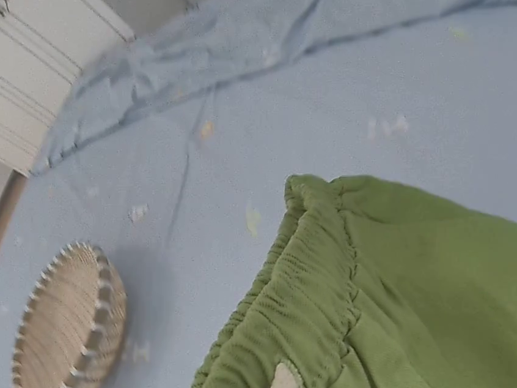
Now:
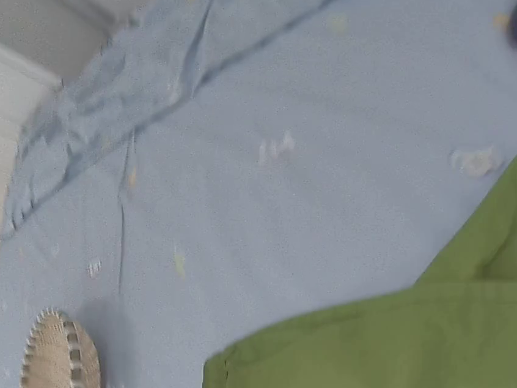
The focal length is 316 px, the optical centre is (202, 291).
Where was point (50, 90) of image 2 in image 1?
[120, 40]
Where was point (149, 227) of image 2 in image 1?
[217, 180]
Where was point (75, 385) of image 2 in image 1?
[96, 328]
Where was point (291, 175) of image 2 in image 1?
[397, 156]
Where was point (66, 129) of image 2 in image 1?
[135, 74]
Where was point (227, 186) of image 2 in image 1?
[321, 153]
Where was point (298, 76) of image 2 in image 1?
[413, 69]
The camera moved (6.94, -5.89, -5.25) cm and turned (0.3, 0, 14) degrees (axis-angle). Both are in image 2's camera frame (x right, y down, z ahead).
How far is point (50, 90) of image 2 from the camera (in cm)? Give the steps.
Match in image 1: (120, 40)
Lens distortion: too large to triangulate
Estimated depth ≈ 105.4 cm
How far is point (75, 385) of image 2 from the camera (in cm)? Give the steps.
Match in image 1: (96, 328)
Lens distortion: too large to triangulate
Estimated depth ≈ 42.2 cm
